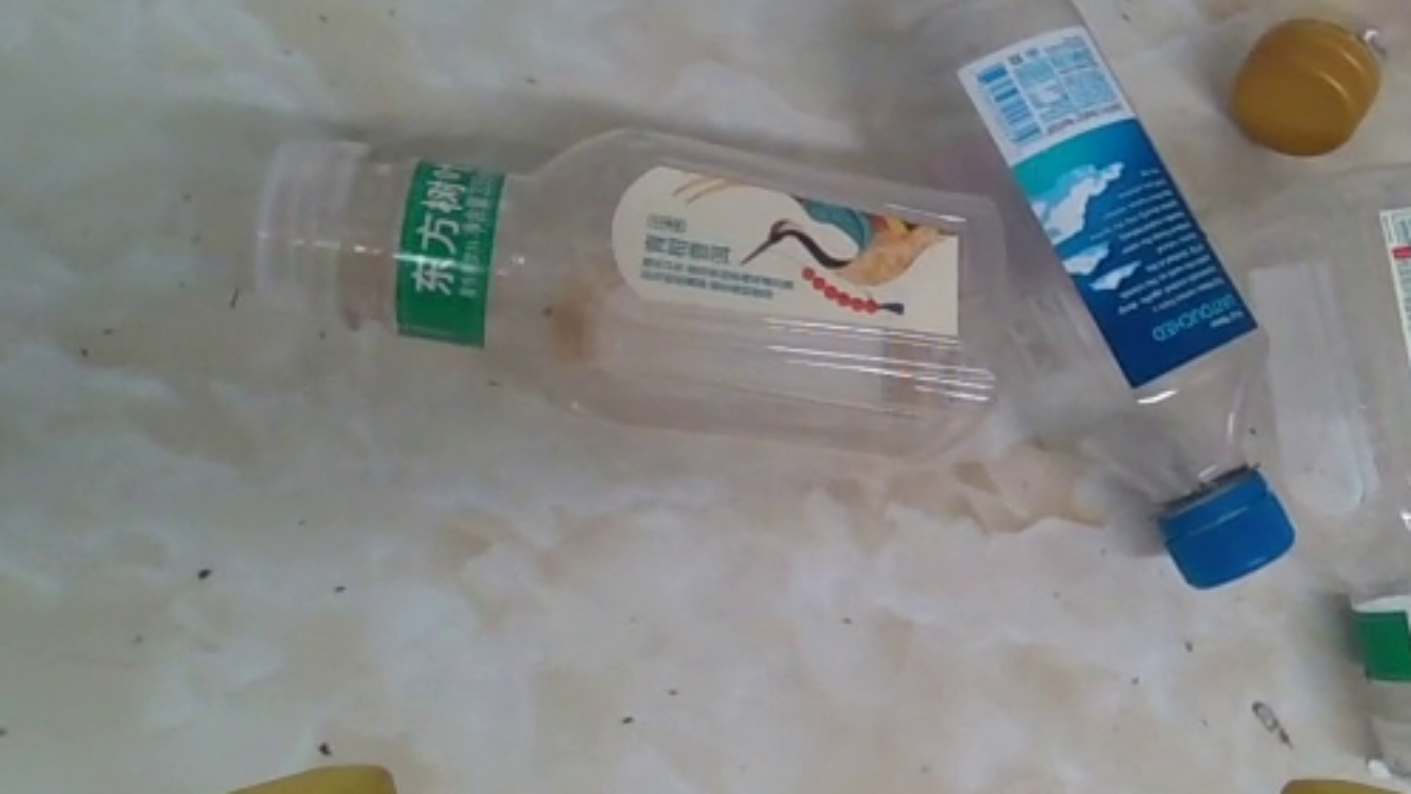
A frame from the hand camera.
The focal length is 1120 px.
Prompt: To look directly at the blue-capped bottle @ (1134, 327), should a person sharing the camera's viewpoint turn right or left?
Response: Right

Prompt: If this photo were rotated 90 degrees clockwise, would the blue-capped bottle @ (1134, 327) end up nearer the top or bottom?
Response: Bottom

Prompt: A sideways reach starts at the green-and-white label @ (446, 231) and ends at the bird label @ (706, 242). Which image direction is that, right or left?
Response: Right

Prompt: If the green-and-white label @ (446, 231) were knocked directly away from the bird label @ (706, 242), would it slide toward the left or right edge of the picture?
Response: Left

